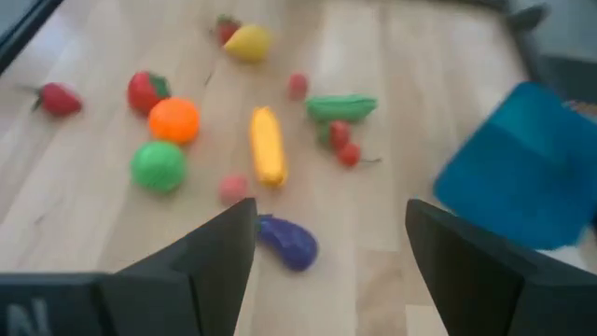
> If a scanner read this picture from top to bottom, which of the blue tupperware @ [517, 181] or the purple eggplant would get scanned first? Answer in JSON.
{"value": "the blue tupperware"}
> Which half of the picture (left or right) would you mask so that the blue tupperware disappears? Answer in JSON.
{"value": "right"}
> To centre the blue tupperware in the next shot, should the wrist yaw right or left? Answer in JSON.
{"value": "right"}
